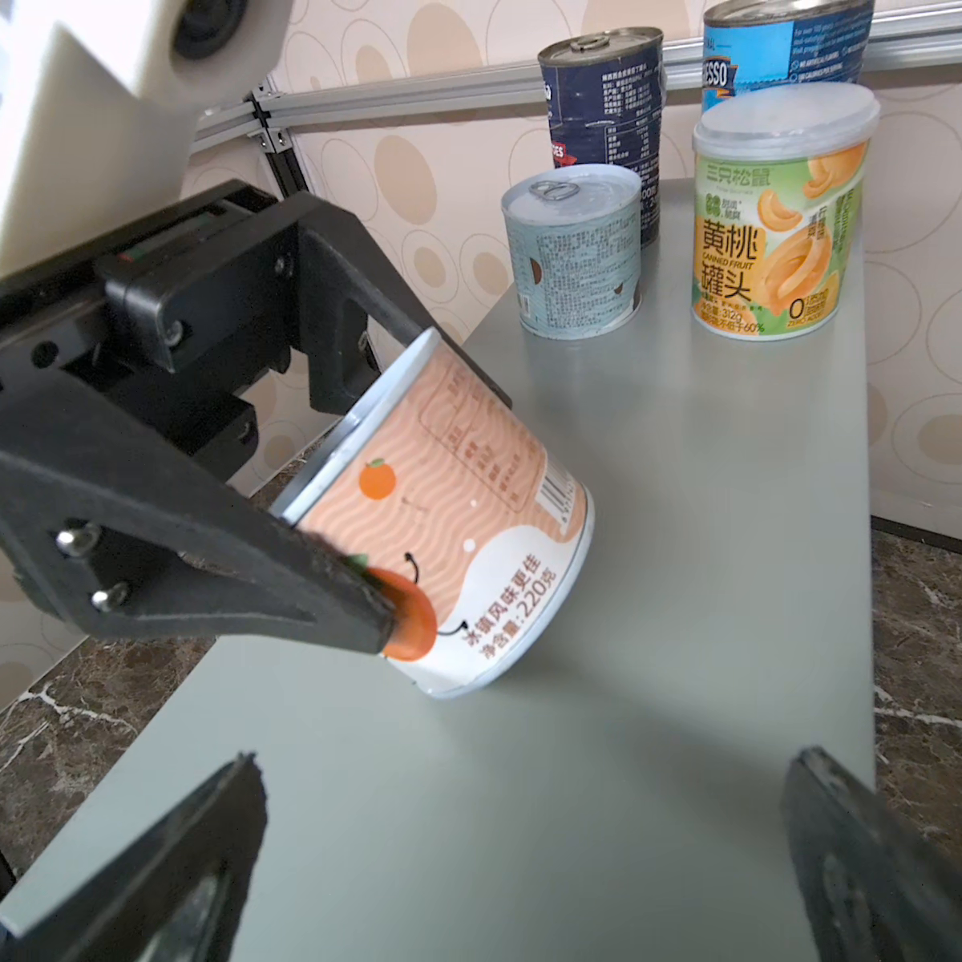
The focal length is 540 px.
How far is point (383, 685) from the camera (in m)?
0.17
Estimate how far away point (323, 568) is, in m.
0.11
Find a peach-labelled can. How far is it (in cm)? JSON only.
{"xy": [434, 489], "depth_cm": 11.9}
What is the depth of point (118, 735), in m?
0.58
